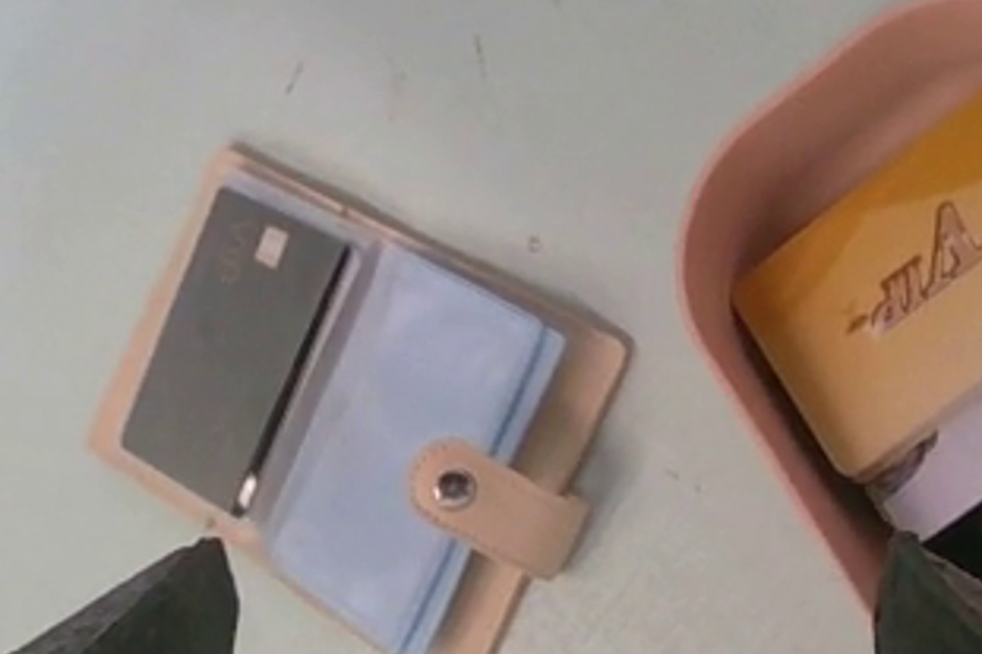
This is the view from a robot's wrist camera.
Cropping away the half of the image without the black card at [251, 301], which half would be kept, right or left? left
Suppose the black card at [251, 301] gets nudged to the right in the picture; would it end up more centred? yes
